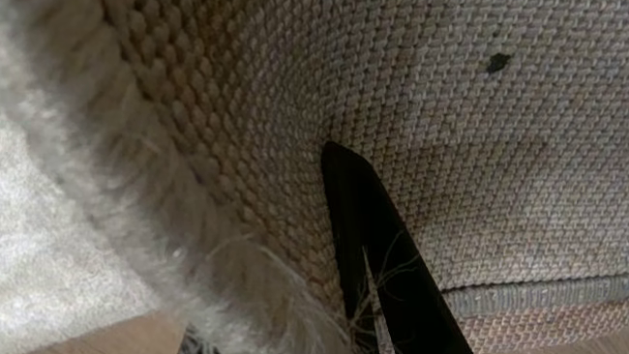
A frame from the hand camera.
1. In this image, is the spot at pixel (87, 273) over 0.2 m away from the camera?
yes
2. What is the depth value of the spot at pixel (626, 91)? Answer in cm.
15.8 cm
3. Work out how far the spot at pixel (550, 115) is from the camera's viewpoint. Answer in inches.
6.3 in
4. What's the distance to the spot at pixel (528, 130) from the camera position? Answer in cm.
16.2 cm
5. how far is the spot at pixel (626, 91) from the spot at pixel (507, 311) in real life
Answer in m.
0.072 m
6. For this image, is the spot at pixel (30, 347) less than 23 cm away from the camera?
no
